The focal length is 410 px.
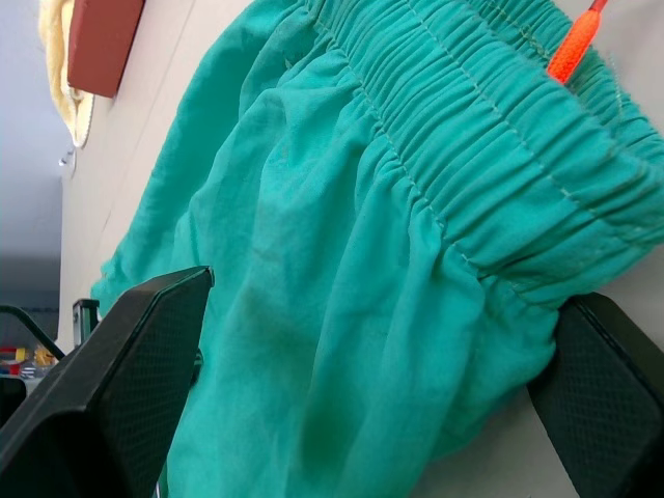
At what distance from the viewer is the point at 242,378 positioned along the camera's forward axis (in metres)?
0.119

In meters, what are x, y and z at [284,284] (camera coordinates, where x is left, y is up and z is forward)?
(0.012, -0.010, 0.105)

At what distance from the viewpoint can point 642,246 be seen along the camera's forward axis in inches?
2.49

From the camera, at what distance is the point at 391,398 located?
75 mm

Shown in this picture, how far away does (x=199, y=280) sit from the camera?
90mm

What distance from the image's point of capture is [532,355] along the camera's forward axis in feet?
0.240

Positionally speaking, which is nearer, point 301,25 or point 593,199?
point 593,199

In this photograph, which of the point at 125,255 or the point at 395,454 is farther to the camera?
the point at 125,255

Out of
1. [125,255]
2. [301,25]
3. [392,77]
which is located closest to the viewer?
[392,77]

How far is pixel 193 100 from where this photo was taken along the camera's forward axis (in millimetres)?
175

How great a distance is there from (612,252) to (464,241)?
23mm

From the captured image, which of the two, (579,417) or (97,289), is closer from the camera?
(579,417)

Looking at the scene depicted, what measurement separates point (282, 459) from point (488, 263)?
0.241 ft

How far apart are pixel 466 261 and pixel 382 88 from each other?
44 mm

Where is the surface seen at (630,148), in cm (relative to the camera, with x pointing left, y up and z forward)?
(-4.9, 1.6, 6.6)

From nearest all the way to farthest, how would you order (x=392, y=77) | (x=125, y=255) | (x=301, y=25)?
1. (x=392, y=77)
2. (x=301, y=25)
3. (x=125, y=255)

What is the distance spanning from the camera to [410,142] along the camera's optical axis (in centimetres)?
8.3

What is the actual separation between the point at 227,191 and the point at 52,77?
63.3 centimetres

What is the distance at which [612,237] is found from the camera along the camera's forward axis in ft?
0.208

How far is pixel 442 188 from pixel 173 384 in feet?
0.208

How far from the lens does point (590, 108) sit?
0.235ft

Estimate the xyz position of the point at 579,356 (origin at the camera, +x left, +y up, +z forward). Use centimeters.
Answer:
(-4.3, -1.9, 6.9)

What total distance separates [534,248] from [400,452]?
44mm
